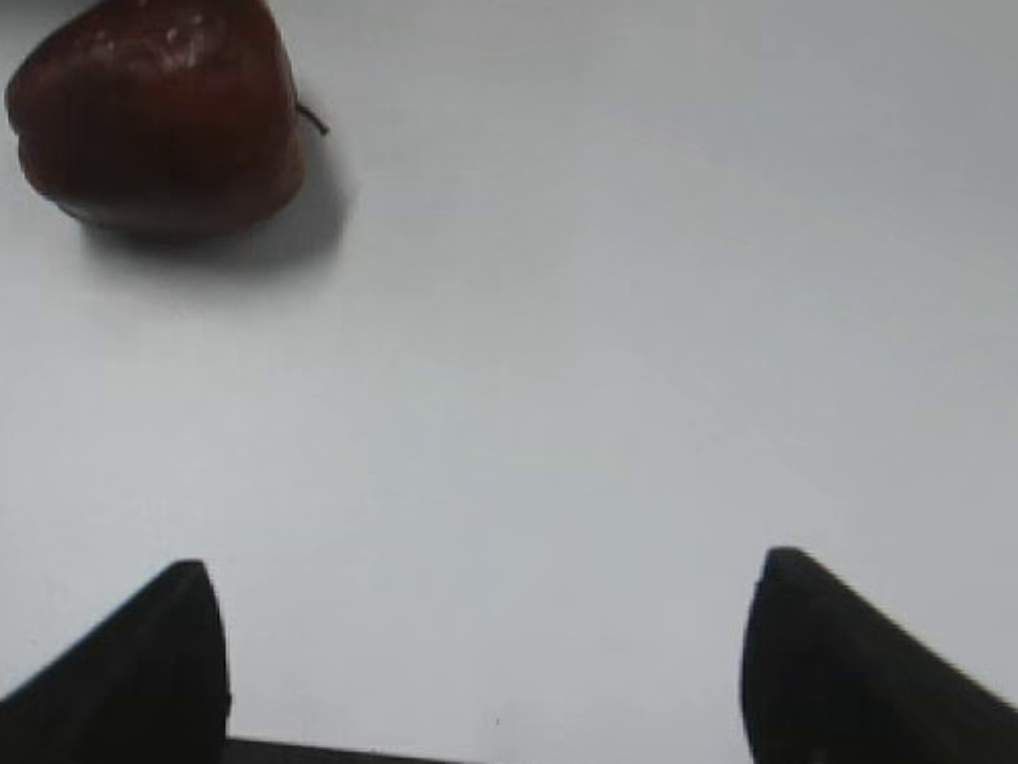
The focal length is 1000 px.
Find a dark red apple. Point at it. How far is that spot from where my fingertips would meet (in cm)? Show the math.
Where the fingertips would meet: at (493, 640), depth ≈ 12.1 cm
Dark red apple: at (163, 107), depth ≈ 26.5 cm
Ahead = object depth − fingertip depth = 26.5 − 12.1 = 14.4 cm
Right of the fingertips ≈ -8.8 cm
Down from the fingertips ≈ -10.9 cm
Straight-line distance = √(ahead² + right² + down²) = √(14.4² + (-8.8)² + (-10.9)²) = 20.1 cm
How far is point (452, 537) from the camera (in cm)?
30.4
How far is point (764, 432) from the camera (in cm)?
32.1
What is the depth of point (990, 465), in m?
0.324
